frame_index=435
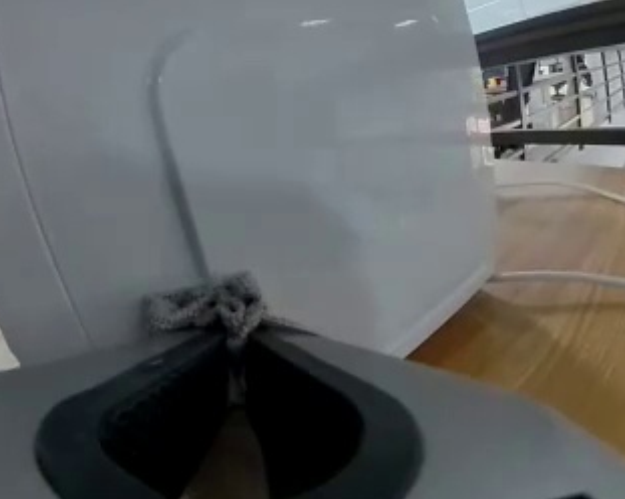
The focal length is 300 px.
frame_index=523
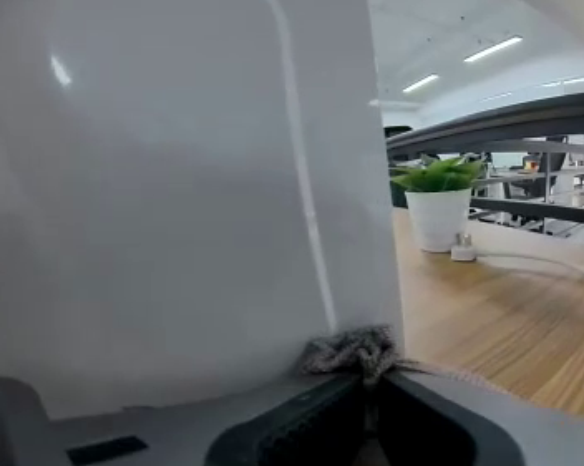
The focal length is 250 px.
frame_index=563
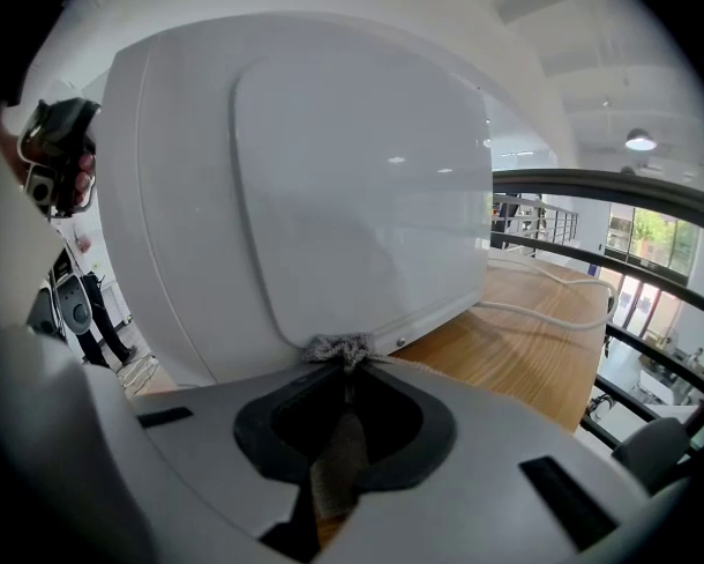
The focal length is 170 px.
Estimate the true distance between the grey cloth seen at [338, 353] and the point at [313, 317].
2.8 cm
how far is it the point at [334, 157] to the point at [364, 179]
2.2 cm
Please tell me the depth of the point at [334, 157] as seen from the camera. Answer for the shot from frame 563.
8.8 cm
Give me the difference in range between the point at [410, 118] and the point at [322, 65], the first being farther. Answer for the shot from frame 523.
464.8 cm
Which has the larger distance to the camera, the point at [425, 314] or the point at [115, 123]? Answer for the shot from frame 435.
the point at [425, 314]
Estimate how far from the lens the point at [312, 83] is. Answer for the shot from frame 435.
11.2 cm
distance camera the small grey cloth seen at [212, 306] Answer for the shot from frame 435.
10.9 cm
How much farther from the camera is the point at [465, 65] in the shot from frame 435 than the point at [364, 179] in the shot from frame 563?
7.8 cm
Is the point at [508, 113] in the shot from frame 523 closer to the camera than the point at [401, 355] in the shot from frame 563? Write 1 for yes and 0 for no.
0
